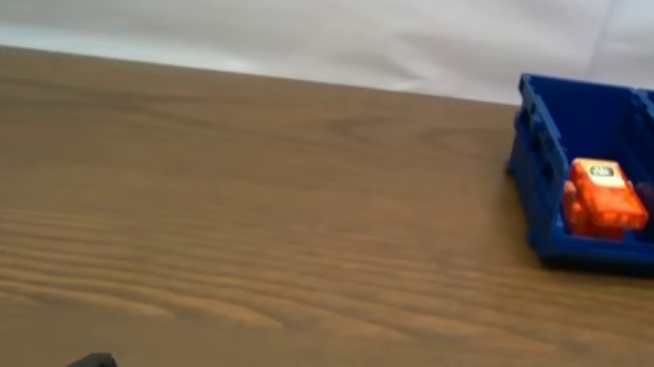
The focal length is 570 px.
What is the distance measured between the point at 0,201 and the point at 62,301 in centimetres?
11.7

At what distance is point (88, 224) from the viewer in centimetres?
38.9

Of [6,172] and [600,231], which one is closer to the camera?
[600,231]

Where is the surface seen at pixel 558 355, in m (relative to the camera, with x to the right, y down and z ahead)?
(0.132, 0.098, 0.309)

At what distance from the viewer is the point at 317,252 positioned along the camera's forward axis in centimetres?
37.8

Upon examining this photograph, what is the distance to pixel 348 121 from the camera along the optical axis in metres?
0.545

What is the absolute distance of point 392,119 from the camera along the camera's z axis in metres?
0.556

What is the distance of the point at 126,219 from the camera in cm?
39.7

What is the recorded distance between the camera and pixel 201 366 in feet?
0.970

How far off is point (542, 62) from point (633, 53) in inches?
3.73

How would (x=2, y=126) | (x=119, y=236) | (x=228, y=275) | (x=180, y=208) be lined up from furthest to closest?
(x=2, y=126)
(x=180, y=208)
(x=119, y=236)
(x=228, y=275)

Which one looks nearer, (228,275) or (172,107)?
(228,275)

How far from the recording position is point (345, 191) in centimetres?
44.1

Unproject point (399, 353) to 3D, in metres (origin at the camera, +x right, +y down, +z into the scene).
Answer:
(0.040, 0.093, 0.307)

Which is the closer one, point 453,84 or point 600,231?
point 600,231

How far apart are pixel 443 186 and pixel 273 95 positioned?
0.707 ft

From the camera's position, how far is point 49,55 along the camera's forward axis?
2.062 feet

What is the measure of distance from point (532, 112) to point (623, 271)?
0.435 feet

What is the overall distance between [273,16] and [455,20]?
0.187 m

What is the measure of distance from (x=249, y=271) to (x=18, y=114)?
0.945 feet

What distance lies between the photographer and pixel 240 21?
0.603m

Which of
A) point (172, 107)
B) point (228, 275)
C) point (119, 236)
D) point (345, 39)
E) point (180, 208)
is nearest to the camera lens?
point (228, 275)

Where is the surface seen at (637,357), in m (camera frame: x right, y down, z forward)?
(0.180, 0.101, 0.310)
